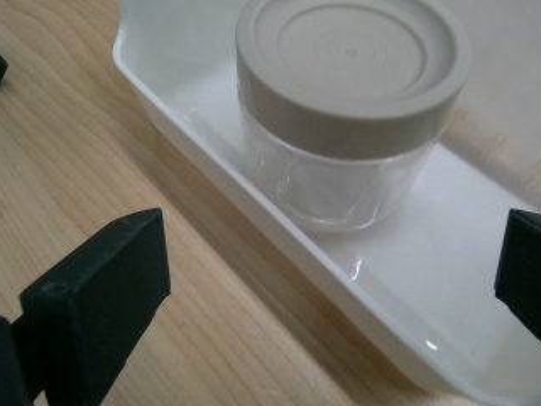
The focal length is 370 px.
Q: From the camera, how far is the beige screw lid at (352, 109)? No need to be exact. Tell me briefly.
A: The estimated depth of the beige screw lid at (352, 109) from the camera is 4 inches.
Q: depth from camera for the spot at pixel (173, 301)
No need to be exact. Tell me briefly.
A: The depth of the spot at pixel (173, 301) is 7 inches.
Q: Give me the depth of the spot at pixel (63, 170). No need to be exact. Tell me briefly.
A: The distance from the camera to the spot at pixel (63, 170) is 8 inches.
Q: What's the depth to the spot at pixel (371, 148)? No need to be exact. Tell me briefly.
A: The range from the camera to the spot at pixel (371, 148) is 4 inches.
